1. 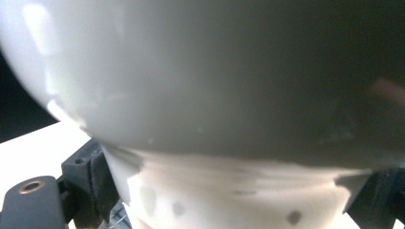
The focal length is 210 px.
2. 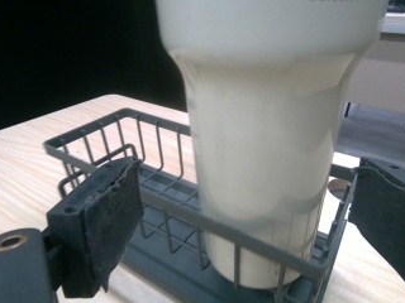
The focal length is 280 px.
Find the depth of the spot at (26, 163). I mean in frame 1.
39.0 centimeters.
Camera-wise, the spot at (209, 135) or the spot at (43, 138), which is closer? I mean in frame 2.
The spot at (209, 135).
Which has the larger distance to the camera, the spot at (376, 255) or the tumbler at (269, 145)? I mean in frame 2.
The spot at (376, 255).
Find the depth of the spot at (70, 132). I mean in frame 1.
48.5 centimeters.
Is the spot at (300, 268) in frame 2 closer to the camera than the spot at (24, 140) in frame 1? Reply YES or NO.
YES.
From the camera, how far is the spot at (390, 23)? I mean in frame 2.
116.0 centimeters.
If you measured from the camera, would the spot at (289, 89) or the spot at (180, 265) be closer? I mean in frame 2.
The spot at (289, 89).
